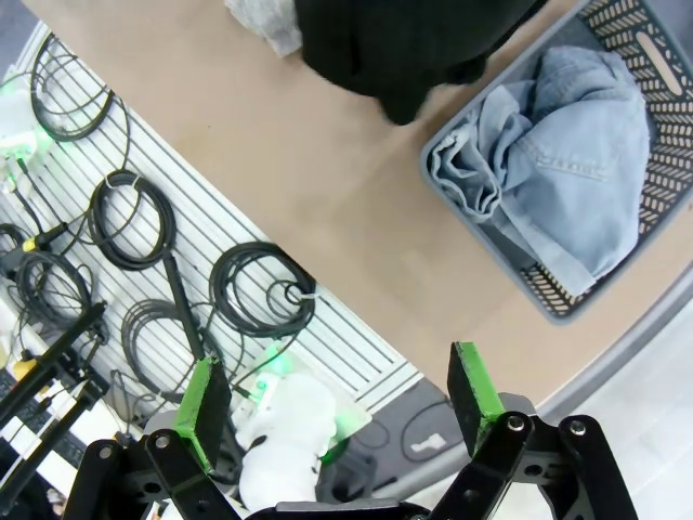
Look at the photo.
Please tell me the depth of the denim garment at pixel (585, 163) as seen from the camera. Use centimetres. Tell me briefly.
Estimated at 29.0 centimetres.
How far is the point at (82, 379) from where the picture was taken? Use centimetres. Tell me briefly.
69.9 centimetres from the camera.
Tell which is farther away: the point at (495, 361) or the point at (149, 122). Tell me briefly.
the point at (495, 361)
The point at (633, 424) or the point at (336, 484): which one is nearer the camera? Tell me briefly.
The point at (633, 424) is closer to the camera.
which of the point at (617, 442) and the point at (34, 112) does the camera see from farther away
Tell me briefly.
The farther one is the point at (617, 442).
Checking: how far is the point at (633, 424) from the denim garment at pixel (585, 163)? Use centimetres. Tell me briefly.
142.6 centimetres
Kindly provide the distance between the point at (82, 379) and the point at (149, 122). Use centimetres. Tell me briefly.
Approximately 59.6 centimetres.
